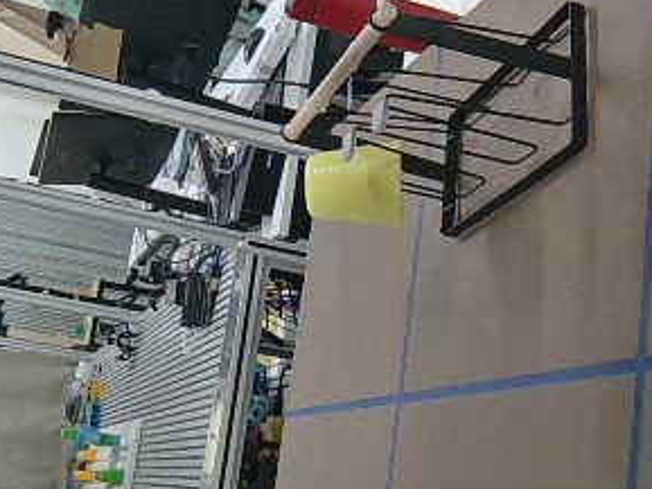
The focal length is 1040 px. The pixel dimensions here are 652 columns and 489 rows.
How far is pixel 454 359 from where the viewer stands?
3.110ft

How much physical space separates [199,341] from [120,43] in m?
0.651

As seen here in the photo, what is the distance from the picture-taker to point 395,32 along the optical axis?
30.85 inches

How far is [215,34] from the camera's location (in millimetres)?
2266

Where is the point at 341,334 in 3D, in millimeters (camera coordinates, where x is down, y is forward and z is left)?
(111, 1268, -19)

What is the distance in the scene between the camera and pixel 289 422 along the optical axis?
140.2cm

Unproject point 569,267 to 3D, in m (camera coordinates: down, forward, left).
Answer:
(0.017, 0.791, -0.185)

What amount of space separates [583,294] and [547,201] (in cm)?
10.8

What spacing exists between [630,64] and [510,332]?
9.13 inches

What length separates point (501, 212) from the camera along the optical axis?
36.20 inches

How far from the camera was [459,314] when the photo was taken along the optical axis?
957 mm

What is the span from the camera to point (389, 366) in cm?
109.5

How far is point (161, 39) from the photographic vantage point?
2242mm

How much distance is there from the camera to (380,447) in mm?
1076

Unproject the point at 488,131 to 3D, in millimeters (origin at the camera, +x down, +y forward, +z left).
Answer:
(-102, 957, -148)
